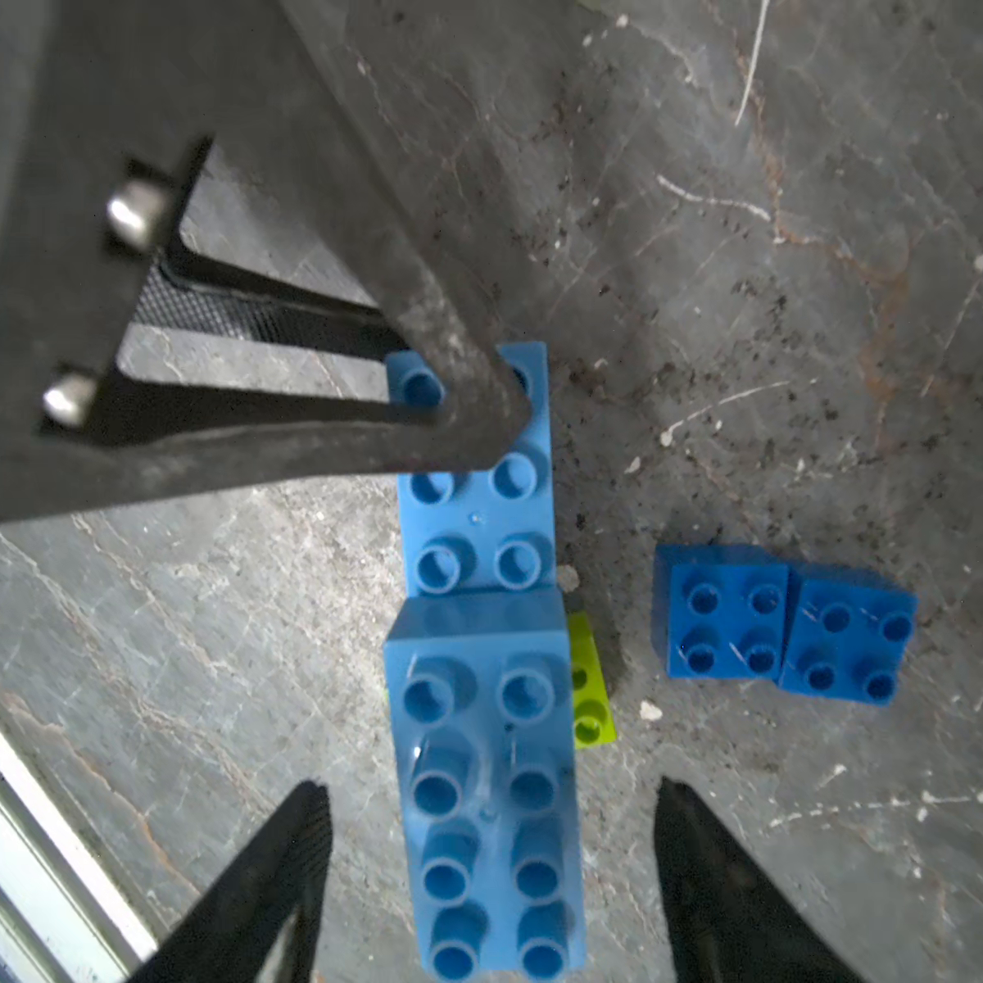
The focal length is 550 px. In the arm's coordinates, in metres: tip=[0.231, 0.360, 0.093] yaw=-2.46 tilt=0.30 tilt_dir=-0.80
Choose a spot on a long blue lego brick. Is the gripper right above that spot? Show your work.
Long blue lego brick: pixel (476, 650)
Spot straight below the gripper: (504, 808)
Gap right in the image ≈ -0.005 m
Gap up in the image ≈ 0.027 m
Image right, in the arm's axes = (cos(yaw), sin(yaw)) = (cos(-2.46), sin(-2.46)) = (-0.777, -0.630)
Image up, in the arm's axes = (-sin(yaw), cos(yaw)) = (0.630, -0.777)
Move = gap right · image right + gap up · image up = -0.005 · (-0.777, -0.630) + 0.027 · (0.630, -0.777) = (0.021, -0.018) m
Target = tip + move = (0.231, 0.360) + (0.021, -0.018) = (0.252, 0.342) m
Length of the move = √(0.021² + (-0.018)²) = 0.028 m
Lined up (within 0.02 m)? 0.028 ≥ 0.02, so no
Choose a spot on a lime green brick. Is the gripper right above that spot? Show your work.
Lime green brick: pixel (591, 704)
Spot straight below the gripper: (504, 808)
Gap right in the image ≈ 0.024 m
Gap up in the image ≈ -0.017 m (measured in the arm's xy plane; from this camera angle, the point appears above the landing spot)
Image right, in the arm's axes = (cos(yaw), sin(yaw)) = (cos(-2.46), sin(-2.46)) = (-0.777, -0.630)
Image up, in the arm's axes = (-sin(yaw), cos(yaw)) = (0.630, -0.777)
Move = gap right · image right + gap up · image up = 0.024 · (-0.777, -0.630) + (-0.017) · (0.630, -0.777) = (-0.029, -0.002) m
Target = tip + move = (0.231, 0.360) + (-0.029, -0.002) = (0.202, 0.358) m
Length of the move = √((-0.029)² + (-0.002)²) = 0.029 m
Lined up (within 0.02 m)? 0.029 ≥ 0.02, so no
